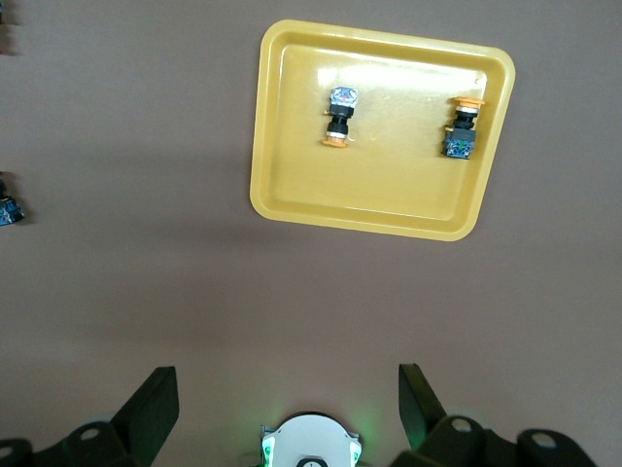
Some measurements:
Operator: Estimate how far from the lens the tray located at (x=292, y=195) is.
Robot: 0.568m.
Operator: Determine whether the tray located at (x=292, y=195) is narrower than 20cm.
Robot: No.
